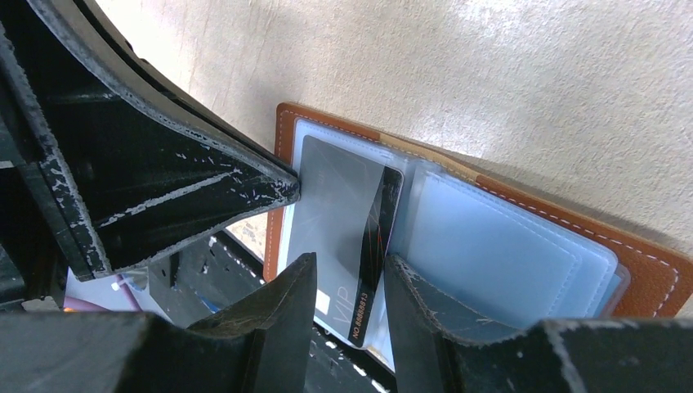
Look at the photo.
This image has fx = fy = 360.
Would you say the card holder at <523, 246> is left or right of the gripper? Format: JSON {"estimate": "right"}
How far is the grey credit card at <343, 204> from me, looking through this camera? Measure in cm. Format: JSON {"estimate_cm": 15.1}
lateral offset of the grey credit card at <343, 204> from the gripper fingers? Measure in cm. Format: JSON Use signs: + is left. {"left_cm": 0.2}
